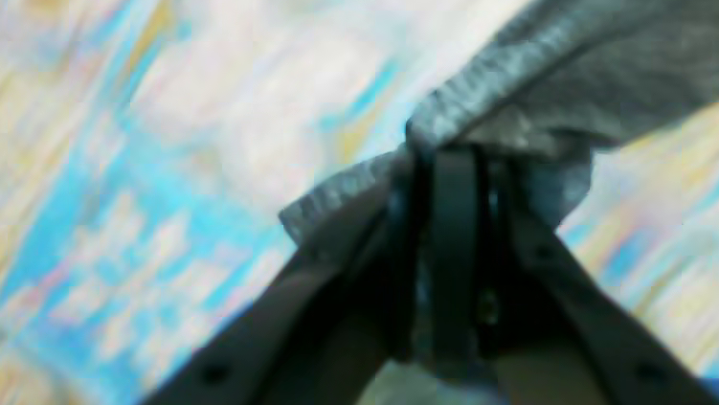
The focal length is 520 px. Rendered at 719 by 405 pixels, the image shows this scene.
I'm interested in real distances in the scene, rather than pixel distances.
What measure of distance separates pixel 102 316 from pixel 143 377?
2.9 cm

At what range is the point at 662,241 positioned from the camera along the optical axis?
0.543ft

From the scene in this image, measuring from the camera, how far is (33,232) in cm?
23.2

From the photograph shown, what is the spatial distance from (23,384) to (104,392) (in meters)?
0.040

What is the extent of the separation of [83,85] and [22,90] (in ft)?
0.088

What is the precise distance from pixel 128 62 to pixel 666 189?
7.87 inches

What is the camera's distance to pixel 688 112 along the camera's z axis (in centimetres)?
15.4

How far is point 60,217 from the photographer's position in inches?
8.95

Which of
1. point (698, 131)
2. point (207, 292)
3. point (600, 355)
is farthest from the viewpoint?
point (207, 292)

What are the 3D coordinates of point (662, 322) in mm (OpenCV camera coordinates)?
(108, 43, 169)

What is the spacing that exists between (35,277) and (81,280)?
22 mm

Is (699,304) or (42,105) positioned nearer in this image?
(699,304)

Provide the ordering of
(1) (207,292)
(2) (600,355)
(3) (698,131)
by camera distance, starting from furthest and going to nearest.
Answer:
(1) (207,292) > (3) (698,131) > (2) (600,355)

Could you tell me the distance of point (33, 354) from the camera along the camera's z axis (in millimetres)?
240

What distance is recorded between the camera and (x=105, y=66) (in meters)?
0.213

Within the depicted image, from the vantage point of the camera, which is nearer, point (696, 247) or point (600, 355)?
point (600, 355)

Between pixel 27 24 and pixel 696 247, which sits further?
pixel 27 24

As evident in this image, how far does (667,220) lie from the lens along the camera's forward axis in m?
0.164

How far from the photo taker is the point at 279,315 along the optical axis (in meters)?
0.074

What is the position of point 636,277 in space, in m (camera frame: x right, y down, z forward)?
(0.097, 0.026, 0.170)

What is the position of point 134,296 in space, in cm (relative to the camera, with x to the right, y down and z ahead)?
(-8.6, 3.7, 22.2)

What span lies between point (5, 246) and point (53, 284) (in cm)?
2.6

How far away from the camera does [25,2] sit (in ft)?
0.720
